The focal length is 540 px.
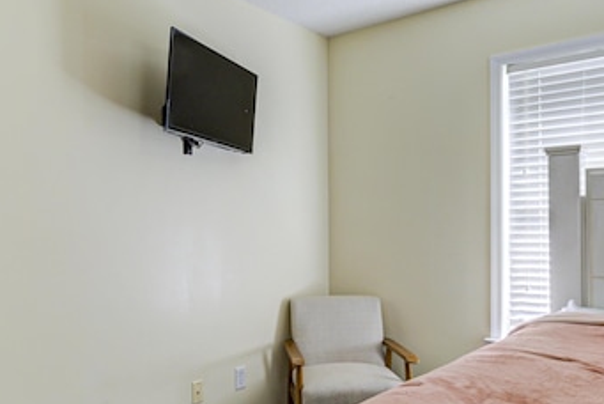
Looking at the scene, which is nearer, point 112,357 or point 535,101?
point 112,357

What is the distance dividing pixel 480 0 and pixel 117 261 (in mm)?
2419

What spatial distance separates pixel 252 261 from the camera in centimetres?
306

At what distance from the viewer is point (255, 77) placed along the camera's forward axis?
2972 millimetres

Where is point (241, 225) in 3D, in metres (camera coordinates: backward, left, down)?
(-3.00, 0.34, 0.14)

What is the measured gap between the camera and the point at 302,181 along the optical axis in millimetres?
3482

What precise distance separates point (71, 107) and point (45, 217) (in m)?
0.48

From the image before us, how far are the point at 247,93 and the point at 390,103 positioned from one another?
1028 millimetres

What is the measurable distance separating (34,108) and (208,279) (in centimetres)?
117

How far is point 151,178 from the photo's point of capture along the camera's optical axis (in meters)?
2.52

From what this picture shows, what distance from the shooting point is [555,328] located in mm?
1983

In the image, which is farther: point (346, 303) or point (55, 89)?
point (346, 303)

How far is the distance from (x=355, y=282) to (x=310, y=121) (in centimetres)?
110

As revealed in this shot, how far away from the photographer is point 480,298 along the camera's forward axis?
9.97ft

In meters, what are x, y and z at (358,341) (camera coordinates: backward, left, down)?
(-3.20, -0.34, 0.85)

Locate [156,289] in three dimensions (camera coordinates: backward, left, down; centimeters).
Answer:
(-250, 70, 42)

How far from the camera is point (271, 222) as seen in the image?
322cm

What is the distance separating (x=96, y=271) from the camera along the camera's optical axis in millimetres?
2260

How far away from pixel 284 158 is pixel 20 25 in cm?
164

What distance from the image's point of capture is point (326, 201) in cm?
369

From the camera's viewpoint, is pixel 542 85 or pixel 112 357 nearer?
pixel 112 357
